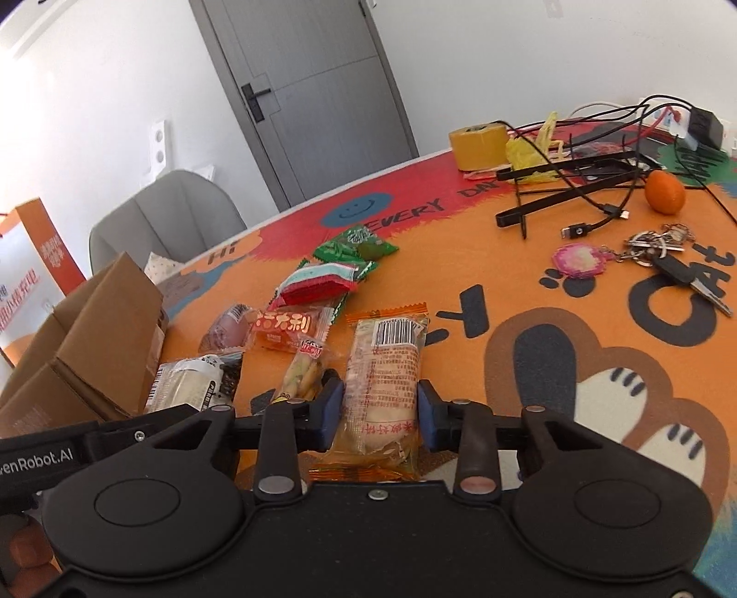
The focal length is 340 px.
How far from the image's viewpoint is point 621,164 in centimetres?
29.1

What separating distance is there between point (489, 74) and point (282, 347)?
3.320 feet

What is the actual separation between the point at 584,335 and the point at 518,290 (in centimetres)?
5.7

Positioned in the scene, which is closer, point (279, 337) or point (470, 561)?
point (470, 561)

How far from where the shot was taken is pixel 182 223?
0.843 m

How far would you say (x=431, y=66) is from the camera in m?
1.127

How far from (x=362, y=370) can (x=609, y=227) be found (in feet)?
0.758

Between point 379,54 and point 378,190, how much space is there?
1.569 meters

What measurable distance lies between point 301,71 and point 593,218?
1.749 m

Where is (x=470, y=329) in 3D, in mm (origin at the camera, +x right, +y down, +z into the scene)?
(55, 15, 198)

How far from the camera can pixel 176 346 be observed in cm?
30.1

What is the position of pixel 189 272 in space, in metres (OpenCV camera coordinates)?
(-0.286, -0.046, 0.463)

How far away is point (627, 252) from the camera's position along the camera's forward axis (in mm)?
197

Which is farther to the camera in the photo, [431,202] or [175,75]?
[175,75]

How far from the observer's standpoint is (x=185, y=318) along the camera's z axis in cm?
34.3

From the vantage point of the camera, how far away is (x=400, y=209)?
0.369 m

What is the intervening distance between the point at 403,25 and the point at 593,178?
135.4cm

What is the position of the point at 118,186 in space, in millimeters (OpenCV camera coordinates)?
(-1457, -658, 1438)

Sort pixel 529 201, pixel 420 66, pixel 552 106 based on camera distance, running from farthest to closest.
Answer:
pixel 420 66, pixel 552 106, pixel 529 201

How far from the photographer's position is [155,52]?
113.7 cm

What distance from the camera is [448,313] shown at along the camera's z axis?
0.216 metres

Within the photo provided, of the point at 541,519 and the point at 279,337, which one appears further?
the point at 279,337

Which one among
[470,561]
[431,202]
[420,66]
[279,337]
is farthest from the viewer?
[420,66]
